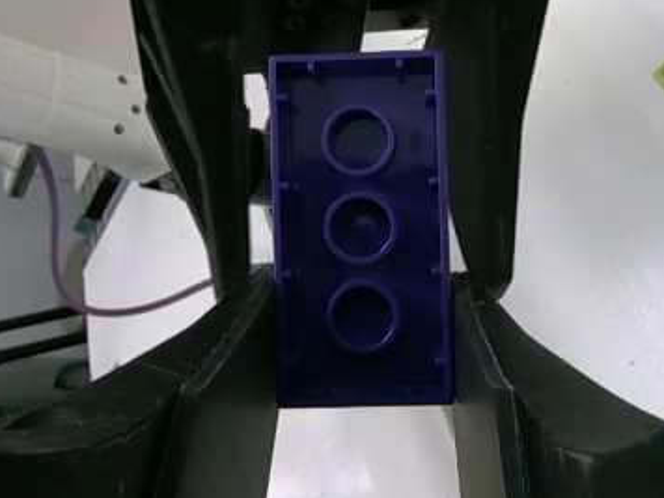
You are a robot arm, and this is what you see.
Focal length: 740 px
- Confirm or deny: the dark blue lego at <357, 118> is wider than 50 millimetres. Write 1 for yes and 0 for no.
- 0
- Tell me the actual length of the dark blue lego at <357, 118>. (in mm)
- 62 millimetres end to end.
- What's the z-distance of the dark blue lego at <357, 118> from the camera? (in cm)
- Its depth is about 13.4 centimetres.
